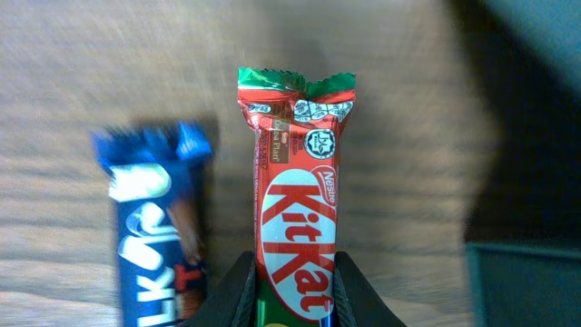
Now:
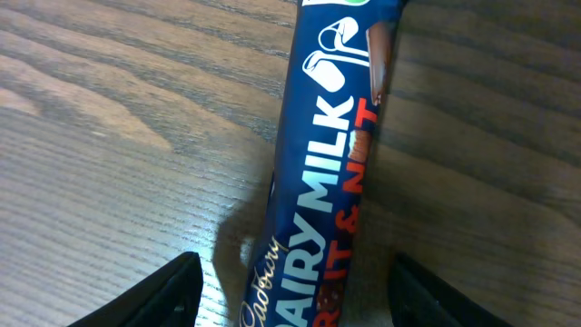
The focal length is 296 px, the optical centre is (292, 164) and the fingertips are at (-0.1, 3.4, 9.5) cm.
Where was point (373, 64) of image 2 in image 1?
[183, 236]
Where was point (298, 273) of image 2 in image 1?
out of view
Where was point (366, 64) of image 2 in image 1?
[176, 238]
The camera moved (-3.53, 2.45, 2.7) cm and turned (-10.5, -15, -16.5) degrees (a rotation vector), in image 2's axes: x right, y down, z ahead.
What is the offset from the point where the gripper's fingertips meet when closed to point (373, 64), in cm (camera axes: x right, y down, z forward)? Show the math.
Match in image 1: (183, 236)
Lens distortion: small
With the camera's turn undone = (183, 236) rotated by (10.5, 15, 16.5) degrees = (258, 158)
Parallax in x = 258 - 373 = -115 px
Pixels from centre = 258 - 292 = -34 px
Depth = (focal length * move right - pixels from centre * move ahead) / parallax = (296 * (-3.53) - (-34) * 2.7) / (-115) = (-1044.88 - (-91.8)) / (-115) = -953.08 / (-115) = 8.3 cm
Right of the camera = (x - centre x) * depth / focal length = (373 - 292) * 8.3 / 296 = 2.3 cm
Down from the camera = (y - centre y) * depth / focal length = (64 - 164) * 8.3 / 296 = -2.8 cm
From the fingertips = (right, down, depth) - fingertips = (2.3, -2.8, 8.3) - (-0.1, 3.4, 9.5) = (2.4, -6.2, -1.2) cm
Would the fingertips close on that exact spot? no
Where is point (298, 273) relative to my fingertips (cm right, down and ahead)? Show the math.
Match in image 1: out of view, so can't triangulate
Depth: about 8.1 cm
Right of the camera = (x - centre x) * depth / focal length = (298 - 292) * 8.1 / 296 = 0.2 cm
Down from the camera = (y - centre y) * depth / focal length = (273 - 164) * 8.1 / 296 = 3.0 cm
From the fingertips = (right, down, depth) - fingertips = (0.2, 3.0, 8.1) - (-0.1, 3.4, 9.5) = (0.3, -0.4, -1.4) cm
Would the fingertips close on that exact spot? yes
